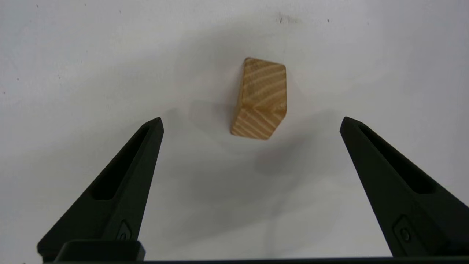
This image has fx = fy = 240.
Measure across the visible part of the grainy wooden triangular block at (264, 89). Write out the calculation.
Actual span ≈ 4.8 cm
Edge pixels: (254, 138), (270, 61)
Span in the image = sqrt((270 - 254)^2 + (138 - 61)^2) = 79 px
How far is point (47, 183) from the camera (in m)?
0.157
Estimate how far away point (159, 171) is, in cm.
16.0
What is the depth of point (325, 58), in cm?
14.4
